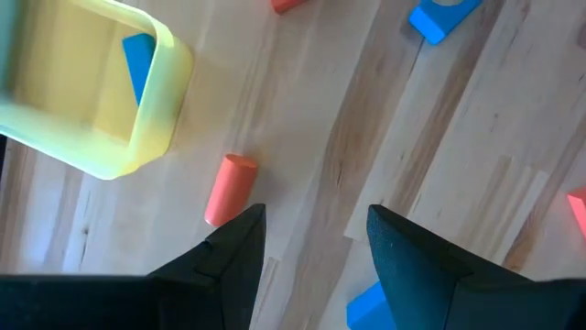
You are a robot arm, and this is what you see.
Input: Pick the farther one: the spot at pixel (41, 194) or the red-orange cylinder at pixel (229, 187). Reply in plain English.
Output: The spot at pixel (41, 194) is deeper.
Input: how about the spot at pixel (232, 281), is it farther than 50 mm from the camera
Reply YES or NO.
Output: YES
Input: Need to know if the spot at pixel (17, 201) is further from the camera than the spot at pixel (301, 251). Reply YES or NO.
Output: YES
